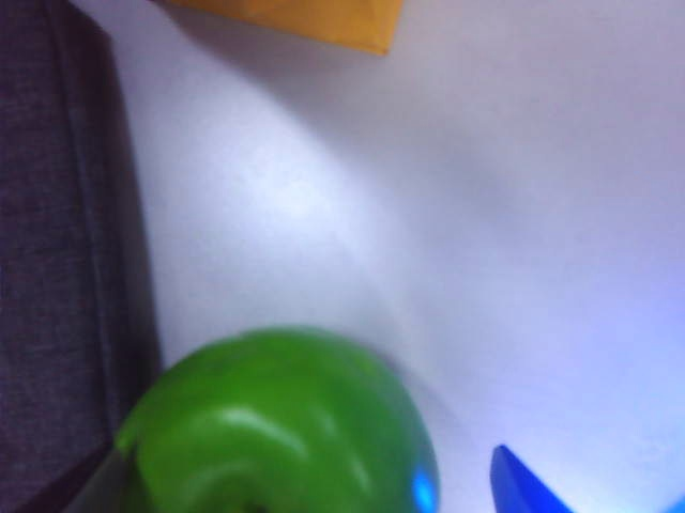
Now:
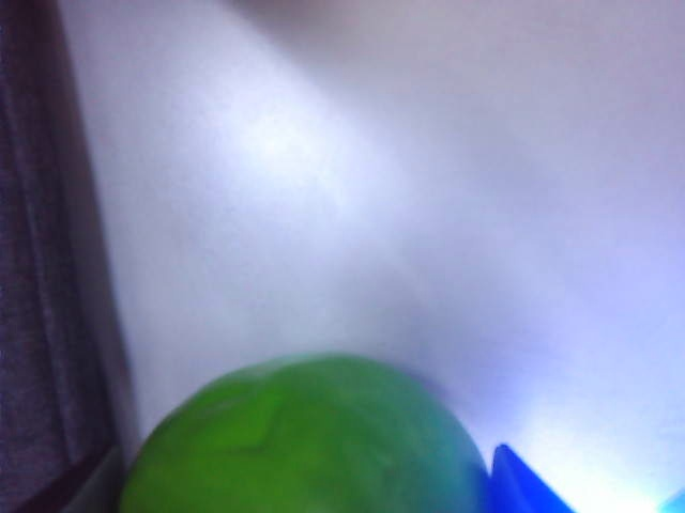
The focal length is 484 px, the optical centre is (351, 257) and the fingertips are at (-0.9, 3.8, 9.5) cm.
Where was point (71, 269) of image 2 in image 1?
[123, 296]
